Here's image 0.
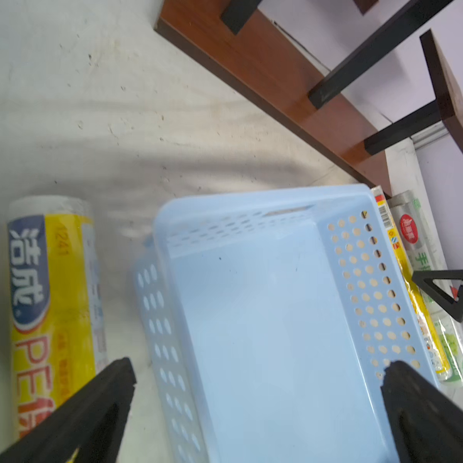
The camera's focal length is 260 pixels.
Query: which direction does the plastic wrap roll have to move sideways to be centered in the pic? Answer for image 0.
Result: right
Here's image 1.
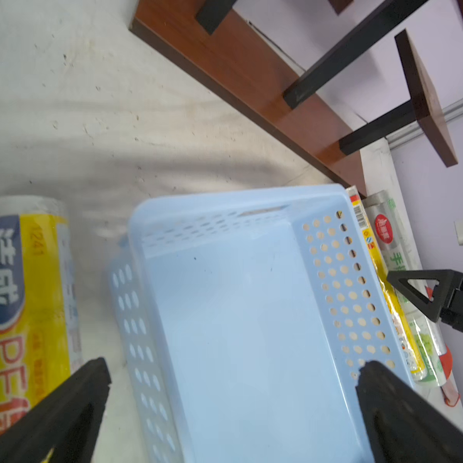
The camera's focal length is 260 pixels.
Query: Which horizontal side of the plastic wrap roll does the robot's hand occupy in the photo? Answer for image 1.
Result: right
